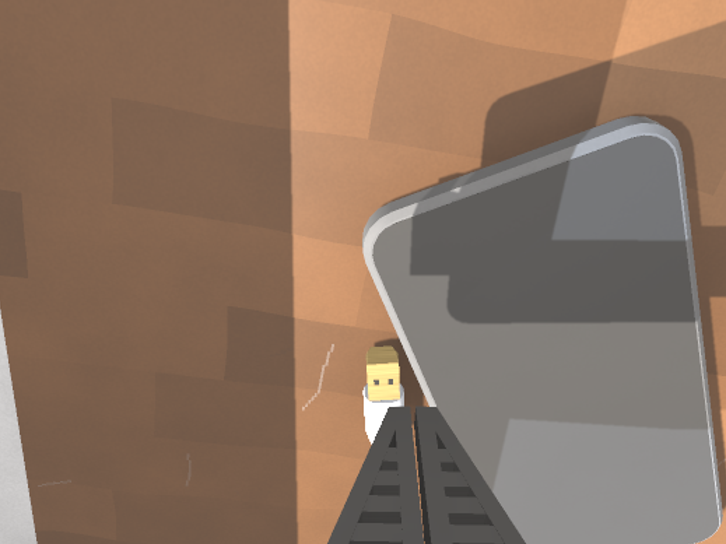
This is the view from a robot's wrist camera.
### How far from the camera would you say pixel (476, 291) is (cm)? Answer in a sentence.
The camera is separated from pixel (476, 291) by 13.6 centimetres.

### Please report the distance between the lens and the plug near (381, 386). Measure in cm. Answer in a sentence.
The plug near (381, 386) lies at roughly 14.9 centimetres from the camera.

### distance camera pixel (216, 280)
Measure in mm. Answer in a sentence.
Along the camera's viewing axis, pixel (216, 280) is 142 millimetres out.

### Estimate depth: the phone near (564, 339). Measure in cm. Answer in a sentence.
The phone near (564, 339) has a depth from the camera of 14.3 centimetres.

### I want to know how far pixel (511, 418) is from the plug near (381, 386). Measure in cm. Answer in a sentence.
Between pixel (511, 418) and the plug near (381, 386), the distance is 3.7 centimetres.

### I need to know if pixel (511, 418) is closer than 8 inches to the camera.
yes

